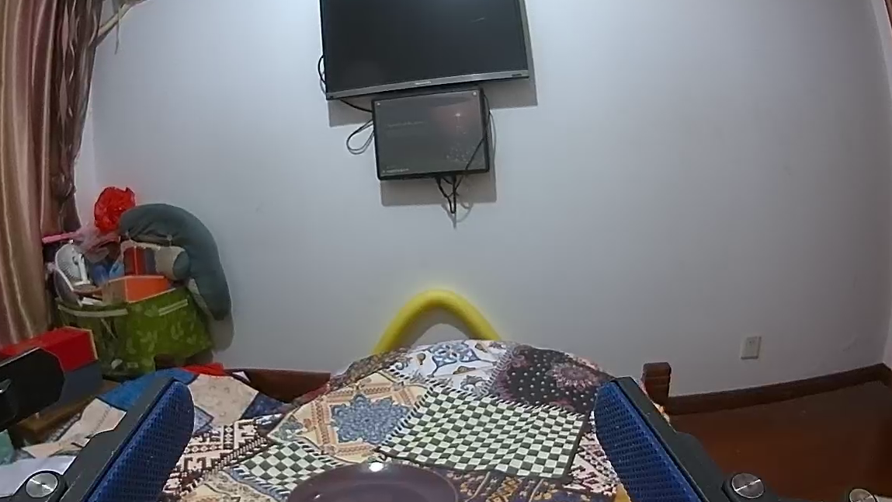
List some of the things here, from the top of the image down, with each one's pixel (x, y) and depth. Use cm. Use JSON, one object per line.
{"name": "small black monitor", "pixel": [439, 133], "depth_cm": 156.7}
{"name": "green basket", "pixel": [128, 338], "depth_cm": 158.4}

